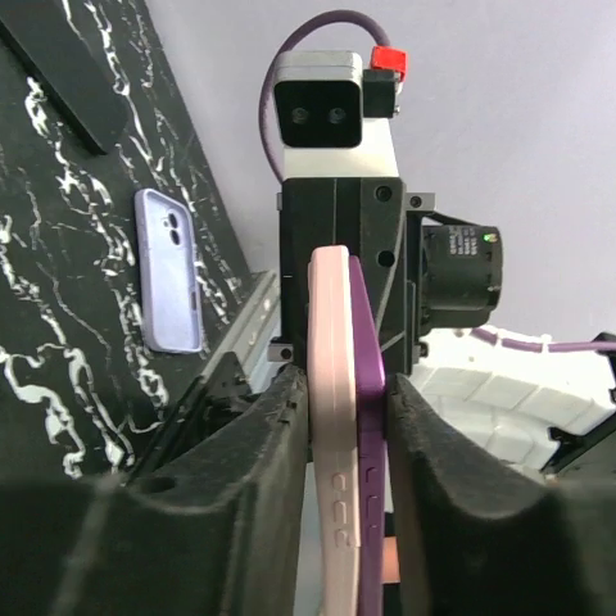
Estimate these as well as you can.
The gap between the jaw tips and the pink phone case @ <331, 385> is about 0.7 in.
